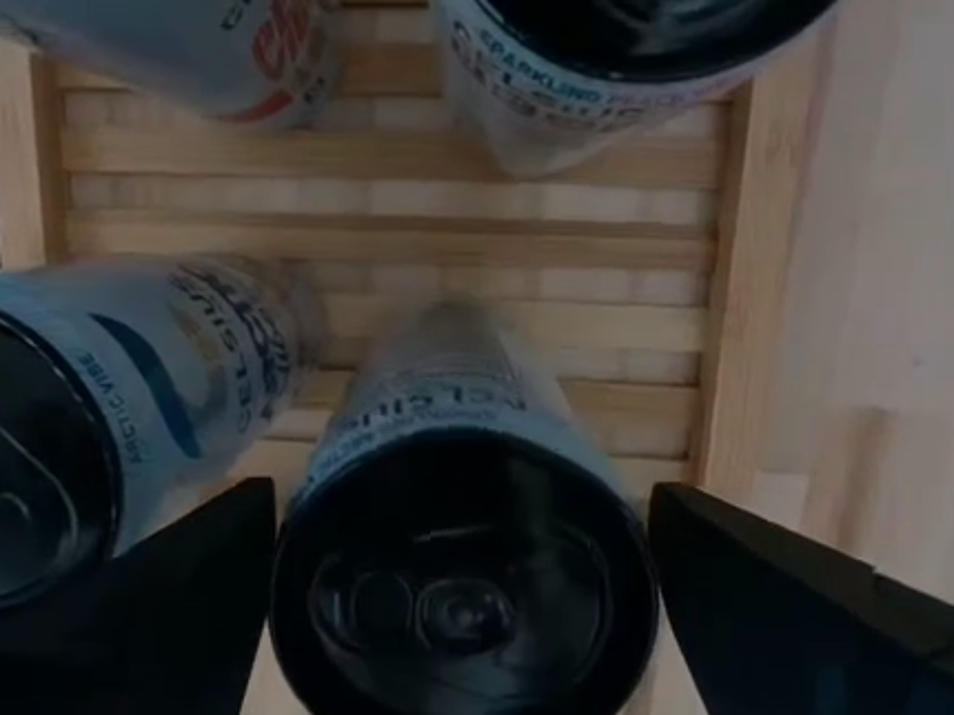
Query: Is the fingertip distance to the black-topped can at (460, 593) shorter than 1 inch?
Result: yes
